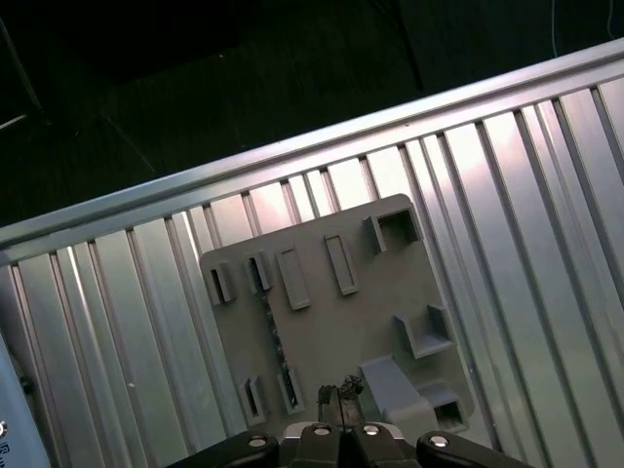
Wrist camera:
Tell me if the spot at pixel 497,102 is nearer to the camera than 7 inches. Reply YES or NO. NO.
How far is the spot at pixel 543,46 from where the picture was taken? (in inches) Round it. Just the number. 46
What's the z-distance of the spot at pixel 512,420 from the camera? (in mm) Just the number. 360
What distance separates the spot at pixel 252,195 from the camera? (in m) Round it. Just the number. 0.38
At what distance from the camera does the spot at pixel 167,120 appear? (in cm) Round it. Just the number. 118
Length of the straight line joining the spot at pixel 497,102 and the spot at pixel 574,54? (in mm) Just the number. 90
